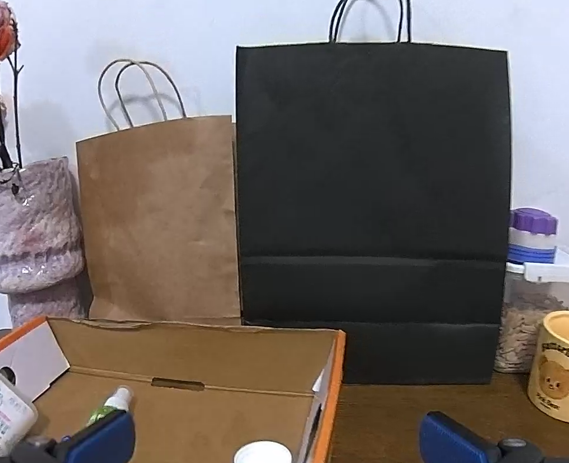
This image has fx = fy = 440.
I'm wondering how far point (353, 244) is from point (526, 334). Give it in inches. 8.3 inches
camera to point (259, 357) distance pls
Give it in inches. 15.6 inches
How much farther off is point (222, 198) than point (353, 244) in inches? 2.5 inches
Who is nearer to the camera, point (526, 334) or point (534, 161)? point (526, 334)
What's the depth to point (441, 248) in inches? 15.3 inches
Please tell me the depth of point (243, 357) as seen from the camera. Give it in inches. 15.8 inches
